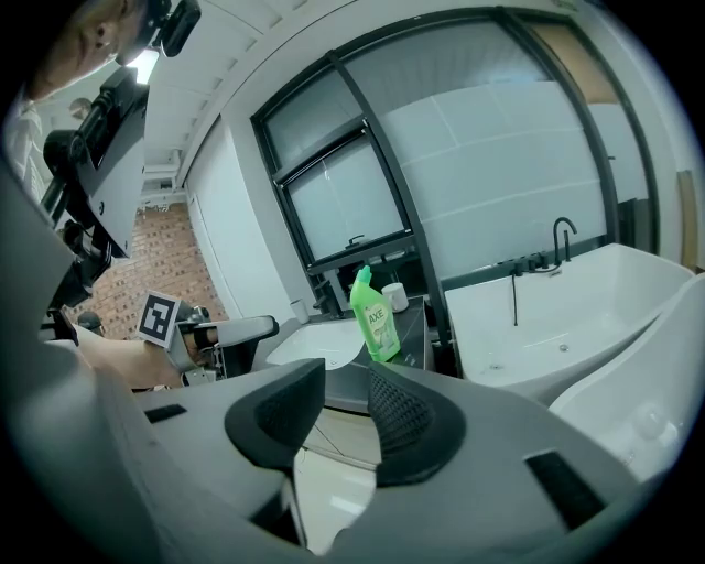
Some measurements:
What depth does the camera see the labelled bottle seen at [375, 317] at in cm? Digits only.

36.7

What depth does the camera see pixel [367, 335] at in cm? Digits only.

37.3

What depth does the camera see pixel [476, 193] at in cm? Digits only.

81.2

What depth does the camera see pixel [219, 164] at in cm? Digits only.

107.1

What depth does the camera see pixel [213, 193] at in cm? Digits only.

122.3

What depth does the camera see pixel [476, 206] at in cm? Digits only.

83.9

